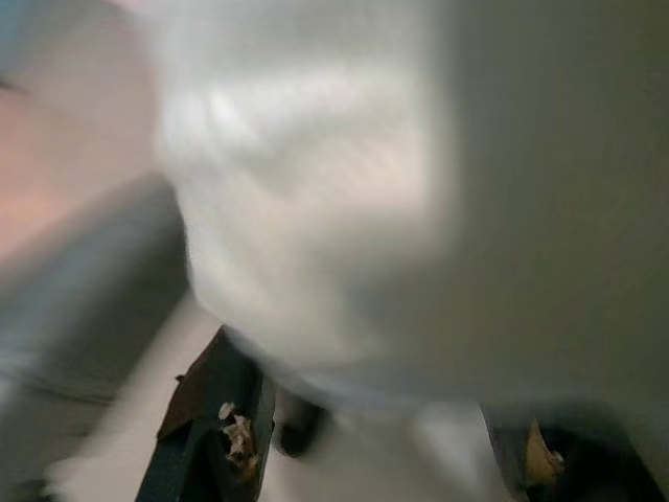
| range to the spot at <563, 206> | 68 mm. |
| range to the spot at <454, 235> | 68 mm. |
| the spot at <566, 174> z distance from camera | 68 mm. |
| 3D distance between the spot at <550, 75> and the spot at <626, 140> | 16 mm. |
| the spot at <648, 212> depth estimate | 66 mm. |
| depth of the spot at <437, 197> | 69 mm. |
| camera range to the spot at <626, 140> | 68 mm. |
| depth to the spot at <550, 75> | 70 mm. |
